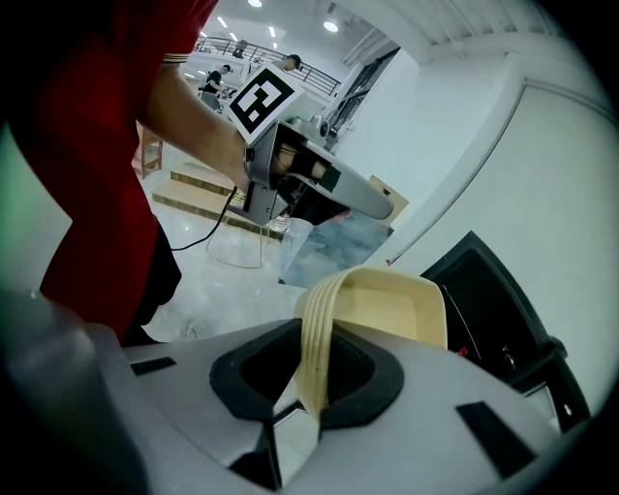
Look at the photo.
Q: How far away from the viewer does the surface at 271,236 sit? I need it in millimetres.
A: 1486 millimetres.
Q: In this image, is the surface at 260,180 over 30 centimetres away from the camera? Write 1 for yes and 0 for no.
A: 0
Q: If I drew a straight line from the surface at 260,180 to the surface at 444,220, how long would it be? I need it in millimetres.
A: 1187 millimetres.
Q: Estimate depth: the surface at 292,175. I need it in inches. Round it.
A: 6 inches.
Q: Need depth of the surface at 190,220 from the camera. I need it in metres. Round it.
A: 1.11 metres.
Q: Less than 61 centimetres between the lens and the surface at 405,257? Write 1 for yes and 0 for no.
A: 0
